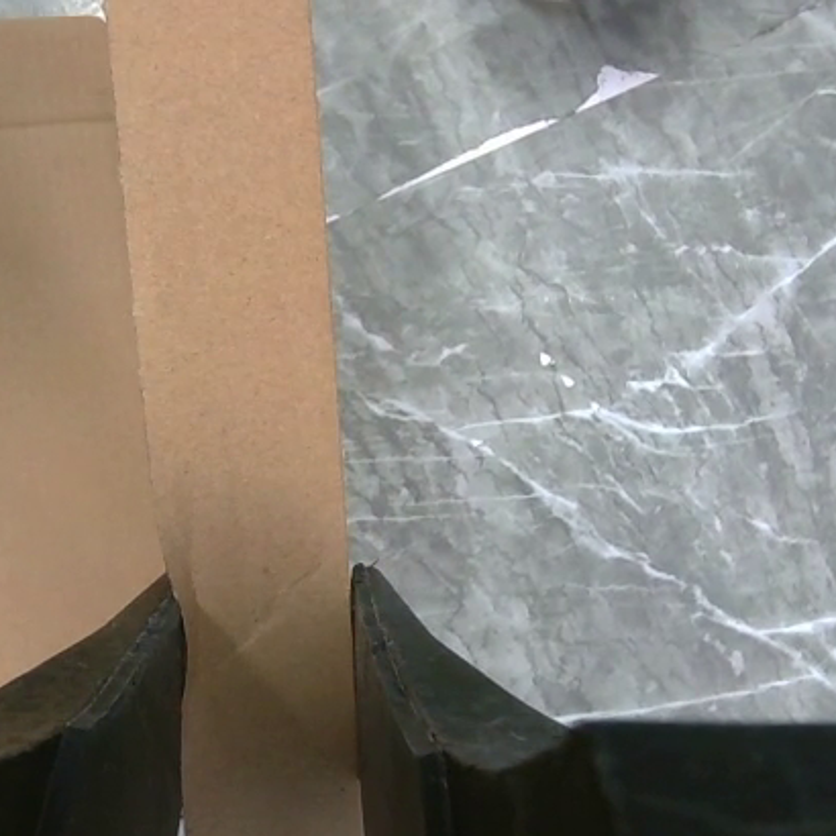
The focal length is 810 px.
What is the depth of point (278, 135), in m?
0.117
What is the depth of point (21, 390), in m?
0.240
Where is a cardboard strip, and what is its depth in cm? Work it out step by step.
Location: (213, 72)
Edges: (158, 494), (341, 481)
Size in the image = sqrt((341 - 158)**2 + (494 - 481)**2) = 183 px
Physical size ~ 2.8 cm
Depth = focal length * physical size / size in the image = 810 * 2.8 / 183 = 12.4 cm
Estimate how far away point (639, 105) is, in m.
0.259
